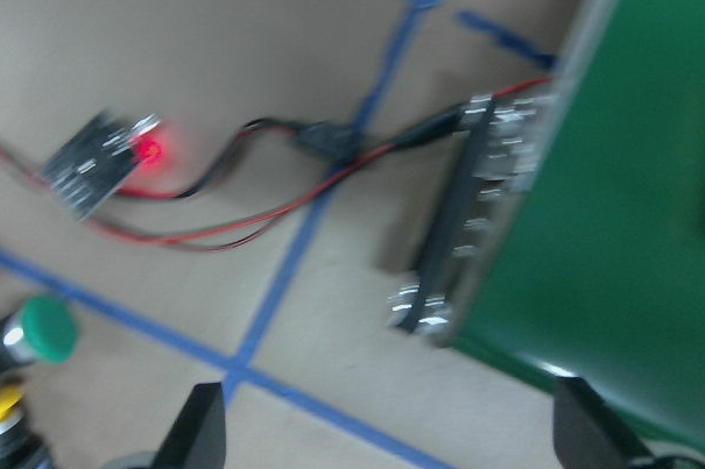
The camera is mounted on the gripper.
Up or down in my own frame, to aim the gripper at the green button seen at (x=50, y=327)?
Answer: Down
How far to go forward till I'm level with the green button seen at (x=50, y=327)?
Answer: 12.3 cm
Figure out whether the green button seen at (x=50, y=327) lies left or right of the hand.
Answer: Left
